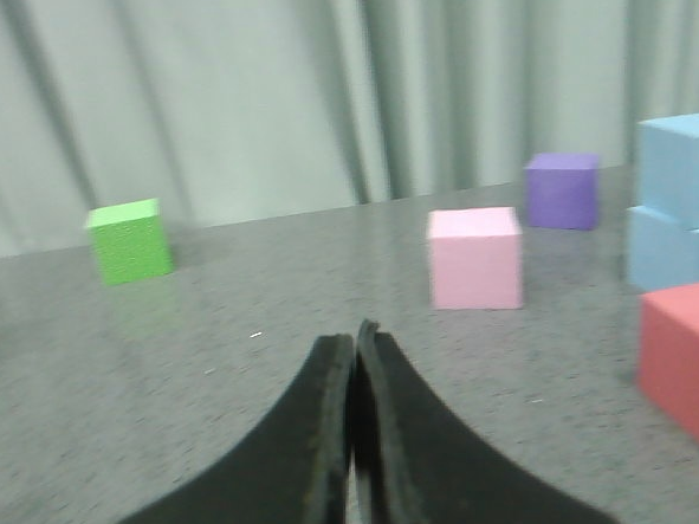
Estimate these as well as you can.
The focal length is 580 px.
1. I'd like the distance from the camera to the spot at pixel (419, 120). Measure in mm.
693 mm
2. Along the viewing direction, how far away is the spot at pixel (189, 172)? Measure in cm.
67.2 cm
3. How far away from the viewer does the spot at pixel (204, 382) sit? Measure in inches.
15.2 in
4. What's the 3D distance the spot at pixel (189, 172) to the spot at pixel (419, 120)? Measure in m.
0.278 m
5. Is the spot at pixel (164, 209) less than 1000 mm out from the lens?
yes
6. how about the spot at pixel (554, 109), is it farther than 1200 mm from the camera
no
